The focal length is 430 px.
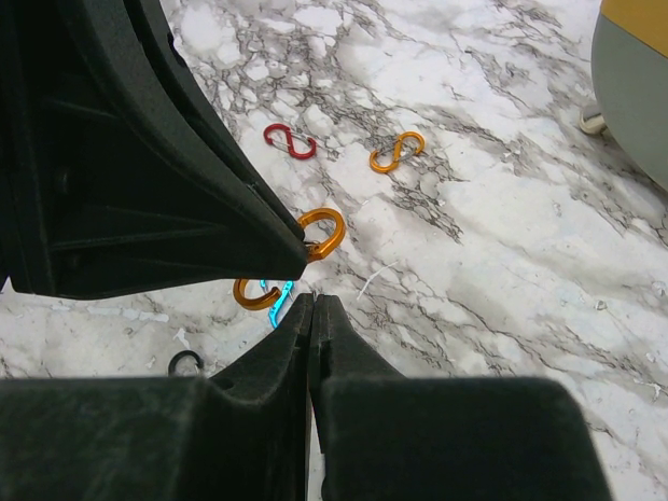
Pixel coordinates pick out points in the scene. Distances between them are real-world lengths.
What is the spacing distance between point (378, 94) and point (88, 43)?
34.6 cm

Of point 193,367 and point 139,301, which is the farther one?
point 139,301

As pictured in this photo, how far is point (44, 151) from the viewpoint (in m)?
0.088

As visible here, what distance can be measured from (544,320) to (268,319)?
18.8cm

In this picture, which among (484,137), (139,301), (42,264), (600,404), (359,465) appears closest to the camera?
(359,465)

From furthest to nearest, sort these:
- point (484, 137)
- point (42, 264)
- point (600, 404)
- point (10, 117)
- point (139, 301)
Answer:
point (484, 137)
point (139, 301)
point (600, 404)
point (42, 264)
point (10, 117)

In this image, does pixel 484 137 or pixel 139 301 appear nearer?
pixel 139 301

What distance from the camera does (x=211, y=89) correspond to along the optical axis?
406 millimetres

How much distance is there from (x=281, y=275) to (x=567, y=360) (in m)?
0.215

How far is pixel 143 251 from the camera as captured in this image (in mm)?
131

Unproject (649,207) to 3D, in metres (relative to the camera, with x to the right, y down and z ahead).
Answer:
(0.241, -0.033, 0.319)

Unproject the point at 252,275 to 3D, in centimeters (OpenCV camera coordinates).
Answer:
(-2.8, 0.9, 14.7)

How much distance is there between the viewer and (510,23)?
16.83 inches

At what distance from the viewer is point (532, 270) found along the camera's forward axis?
301 millimetres

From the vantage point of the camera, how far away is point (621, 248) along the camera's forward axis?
30.5 cm

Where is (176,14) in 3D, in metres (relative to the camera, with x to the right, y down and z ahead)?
(-0.174, -0.261, 0.464)

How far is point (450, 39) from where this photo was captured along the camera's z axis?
421 millimetres

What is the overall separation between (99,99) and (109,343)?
9.90 inches

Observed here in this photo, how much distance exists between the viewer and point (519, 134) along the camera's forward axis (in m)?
0.359

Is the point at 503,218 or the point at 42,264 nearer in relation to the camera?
the point at 42,264

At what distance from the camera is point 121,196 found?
114mm

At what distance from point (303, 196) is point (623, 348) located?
248 millimetres

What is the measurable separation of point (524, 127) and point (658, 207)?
0.120 meters
